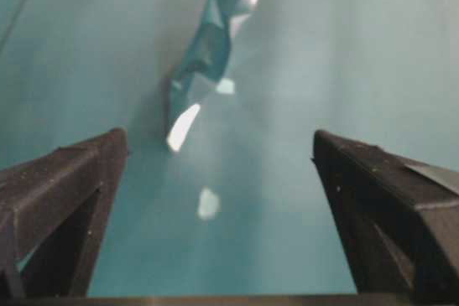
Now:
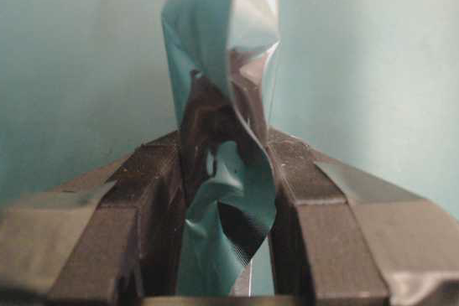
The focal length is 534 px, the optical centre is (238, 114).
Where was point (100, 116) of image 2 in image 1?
[143, 57]
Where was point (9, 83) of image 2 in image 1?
[96, 35]
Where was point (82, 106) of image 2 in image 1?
[134, 51]
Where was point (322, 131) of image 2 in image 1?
[259, 78]
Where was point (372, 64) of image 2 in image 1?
[291, 49]
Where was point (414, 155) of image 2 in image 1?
[305, 96]
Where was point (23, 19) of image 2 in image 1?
[103, 3]
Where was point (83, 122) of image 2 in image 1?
[135, 59]
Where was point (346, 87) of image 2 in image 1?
[274, 59]
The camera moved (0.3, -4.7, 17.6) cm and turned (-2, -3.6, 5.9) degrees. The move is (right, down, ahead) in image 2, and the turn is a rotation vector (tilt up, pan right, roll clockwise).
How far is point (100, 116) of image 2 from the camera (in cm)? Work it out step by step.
In image 1: (143, 57)
Lens distortion: small
With the camera's turn undone = (143, 57) rotated by (2, 3.6, -5.9) degrees = (171, 47)
Shift in x = 171 - 100 = 71 px
Pixels from centre = 171 - 238 = -67 px
Depth = (focal length * move right - pixels from centre * move ahead) / shift = (534 * 0.3 - (-67) * 17.6) / 71 = (160.2 - (-1179.2)) / 71 = 1339.4 / 71 = 18.9 cm
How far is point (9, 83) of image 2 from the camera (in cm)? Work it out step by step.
In image 1: (96, 35)
Lens distortion: small
With the camera's turn undone = (96, 35) rotated by (2, 3.6, -5.9) degrees = (122, 30)
Shift in x = 122 - 9 = 113 px
Pixels from centre = 122 - 238 = -116 px
Depth = (focal length * move right - pixels from centre * move ahead) / shift = (534 * 0.3 - (-116) * 17.6) / 113 = (160.2 - (-2041.6)) / 113 = 2201.8 / 113 = 19.5 cm
